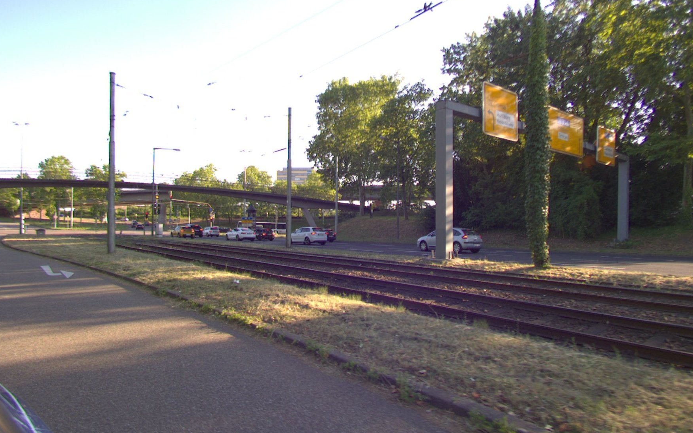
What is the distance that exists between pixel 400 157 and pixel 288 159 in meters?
20.8

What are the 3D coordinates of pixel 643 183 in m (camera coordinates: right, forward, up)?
(19.99, 27.09, 2.14)

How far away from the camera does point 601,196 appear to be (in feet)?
99.9

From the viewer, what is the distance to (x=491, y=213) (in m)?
33.0

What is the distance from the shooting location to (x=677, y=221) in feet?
89.1

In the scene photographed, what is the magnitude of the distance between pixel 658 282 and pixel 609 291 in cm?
125

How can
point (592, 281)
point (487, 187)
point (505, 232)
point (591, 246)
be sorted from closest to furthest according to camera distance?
point (592, 281) < point (591, 246) < point (505, 232) < point (487, 187)

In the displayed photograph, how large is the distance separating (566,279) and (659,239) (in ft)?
68.0

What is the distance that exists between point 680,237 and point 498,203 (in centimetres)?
1286

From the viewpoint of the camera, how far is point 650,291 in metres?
8.96

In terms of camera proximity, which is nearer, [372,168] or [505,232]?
[505,232]

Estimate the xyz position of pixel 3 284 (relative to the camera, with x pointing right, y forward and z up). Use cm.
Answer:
(-914, 1022, -177)

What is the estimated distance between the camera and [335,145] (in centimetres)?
5409

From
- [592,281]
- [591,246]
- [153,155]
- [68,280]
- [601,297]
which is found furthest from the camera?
[153,155]

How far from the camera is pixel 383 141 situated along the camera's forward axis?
43.2 metres

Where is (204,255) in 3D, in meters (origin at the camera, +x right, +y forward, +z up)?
(-7.64, 20.99, -2.05)

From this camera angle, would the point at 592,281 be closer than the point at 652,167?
Yes

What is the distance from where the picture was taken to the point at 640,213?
27.1 metres

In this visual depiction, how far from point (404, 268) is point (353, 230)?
119ft

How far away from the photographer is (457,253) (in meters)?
14.4

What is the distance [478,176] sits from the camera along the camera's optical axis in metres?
35.5

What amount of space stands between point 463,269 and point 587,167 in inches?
977

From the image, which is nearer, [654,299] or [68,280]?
[654,299]
